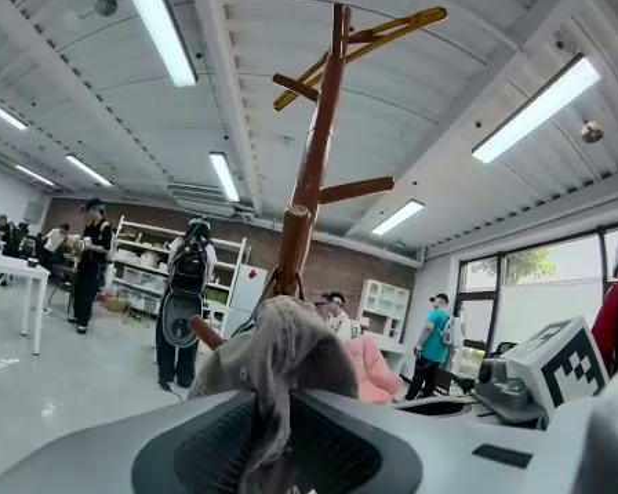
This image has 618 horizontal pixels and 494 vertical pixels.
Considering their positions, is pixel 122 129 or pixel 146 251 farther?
pixel 146 251

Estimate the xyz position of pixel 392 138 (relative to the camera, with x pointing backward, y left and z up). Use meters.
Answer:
(-2.148, -0.901, 1.165)

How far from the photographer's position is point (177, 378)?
1450 millimetres

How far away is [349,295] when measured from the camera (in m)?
4.39

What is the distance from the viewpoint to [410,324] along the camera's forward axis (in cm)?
427.4

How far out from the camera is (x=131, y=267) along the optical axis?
3371mm

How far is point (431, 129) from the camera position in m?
1.87

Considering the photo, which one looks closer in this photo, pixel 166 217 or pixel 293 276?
pixel 293 276

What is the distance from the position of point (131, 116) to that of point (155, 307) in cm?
319.2

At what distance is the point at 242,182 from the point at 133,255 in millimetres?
2767

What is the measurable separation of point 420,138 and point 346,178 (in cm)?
116.9

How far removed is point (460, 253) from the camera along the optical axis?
3.69m

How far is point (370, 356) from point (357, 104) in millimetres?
2471

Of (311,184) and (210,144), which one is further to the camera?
(210,144)

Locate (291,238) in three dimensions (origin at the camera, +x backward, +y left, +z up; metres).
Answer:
(-0.194, 0.016, 0.009)

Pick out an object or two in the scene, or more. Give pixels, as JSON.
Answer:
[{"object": "cloth", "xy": [273, 388]}]

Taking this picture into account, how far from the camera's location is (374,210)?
3.41 meters

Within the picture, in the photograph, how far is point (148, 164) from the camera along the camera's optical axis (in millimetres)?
3074
